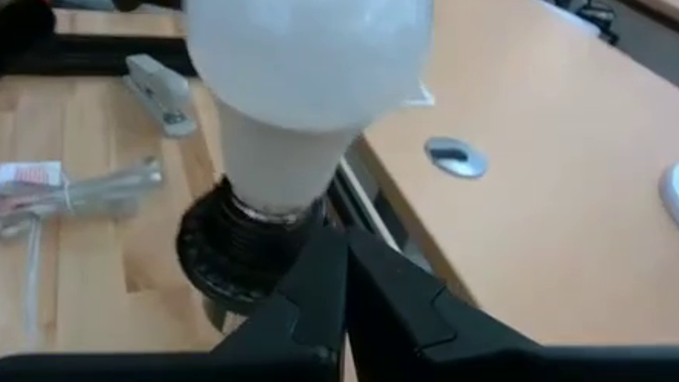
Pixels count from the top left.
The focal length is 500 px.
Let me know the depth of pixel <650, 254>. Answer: Estimated at 544 millimetres.
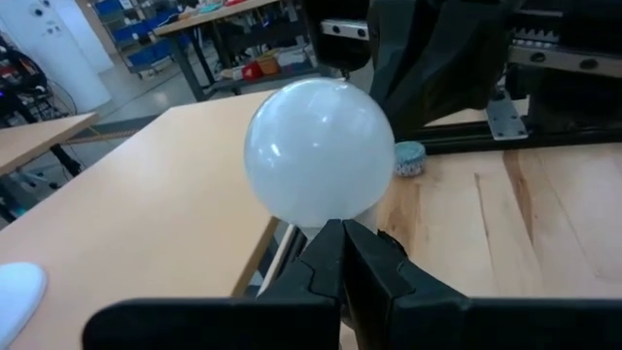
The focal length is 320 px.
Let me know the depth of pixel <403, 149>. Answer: Estimated at 531 millimetres.
